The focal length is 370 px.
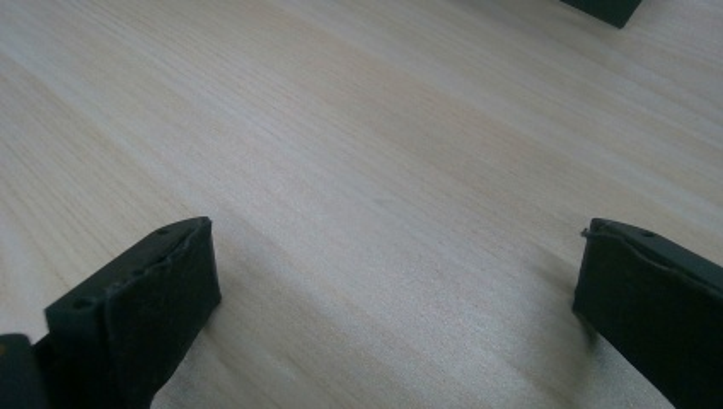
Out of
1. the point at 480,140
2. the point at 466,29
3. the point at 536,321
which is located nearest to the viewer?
the point at 536,321

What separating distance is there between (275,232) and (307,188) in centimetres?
1.7

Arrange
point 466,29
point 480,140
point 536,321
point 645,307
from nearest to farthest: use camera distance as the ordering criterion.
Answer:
point 645,307 → point 536,321 → point 480,140 → point 466,29

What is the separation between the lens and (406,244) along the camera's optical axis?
10.5 cm

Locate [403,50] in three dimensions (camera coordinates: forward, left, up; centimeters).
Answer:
(13.9, -1.6, 5.8)

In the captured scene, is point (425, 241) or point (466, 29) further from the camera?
point (466, 29)

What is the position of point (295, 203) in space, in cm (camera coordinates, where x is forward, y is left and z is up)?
(11.1, 1.9, 0.0)

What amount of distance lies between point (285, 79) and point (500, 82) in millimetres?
77

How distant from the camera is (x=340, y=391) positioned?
89 mm

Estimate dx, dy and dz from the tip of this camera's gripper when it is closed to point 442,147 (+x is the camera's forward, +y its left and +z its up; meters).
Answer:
(0.007, -0.017, 0.025)

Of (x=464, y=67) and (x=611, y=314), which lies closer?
(x=611, y=314)

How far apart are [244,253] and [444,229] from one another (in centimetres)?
5.7

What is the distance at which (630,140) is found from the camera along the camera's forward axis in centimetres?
12.1

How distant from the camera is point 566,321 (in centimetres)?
9.6

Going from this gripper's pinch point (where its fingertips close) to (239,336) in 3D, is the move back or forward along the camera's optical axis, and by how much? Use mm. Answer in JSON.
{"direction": "back", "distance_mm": 18}

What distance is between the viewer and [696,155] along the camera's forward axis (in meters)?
0.119

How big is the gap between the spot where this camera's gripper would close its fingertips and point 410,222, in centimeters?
0.7

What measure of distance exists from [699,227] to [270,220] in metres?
0.125

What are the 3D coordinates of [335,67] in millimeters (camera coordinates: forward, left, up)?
(135, 9, 50)

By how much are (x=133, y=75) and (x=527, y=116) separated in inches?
5.51

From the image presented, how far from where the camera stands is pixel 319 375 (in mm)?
90

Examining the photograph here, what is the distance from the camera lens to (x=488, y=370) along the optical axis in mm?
91

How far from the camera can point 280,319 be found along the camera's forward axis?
9.6 cm

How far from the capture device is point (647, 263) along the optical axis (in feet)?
0.210

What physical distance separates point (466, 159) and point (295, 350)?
75 millimetres

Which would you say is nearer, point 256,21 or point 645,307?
point 645,307

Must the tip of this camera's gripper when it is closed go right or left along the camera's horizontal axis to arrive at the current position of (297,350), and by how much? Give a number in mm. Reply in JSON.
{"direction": "left", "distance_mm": 25}
